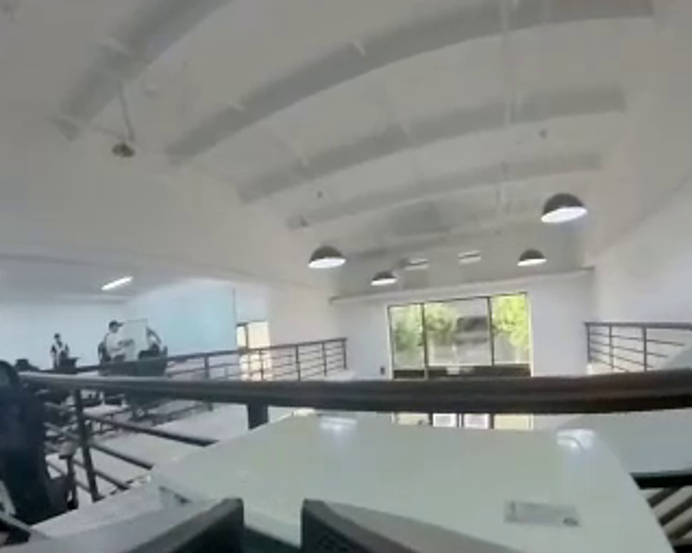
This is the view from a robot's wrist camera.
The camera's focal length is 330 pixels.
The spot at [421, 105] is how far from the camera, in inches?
The camera is 152.2 in from the spot at [421, 105].
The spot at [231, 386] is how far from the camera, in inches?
The camera is 37.3 in from the spot at [231, 386].
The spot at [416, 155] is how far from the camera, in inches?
The camera is 186.7 in from the spot at [416, 155].
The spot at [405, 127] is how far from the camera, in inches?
The camera is 167.7 in from the spot at [405, 127].
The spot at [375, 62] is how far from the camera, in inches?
The camera is 119.8 in from the spot at [375, 62].
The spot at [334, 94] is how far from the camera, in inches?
The camera is 139.0 in from the spot at [334, 94].
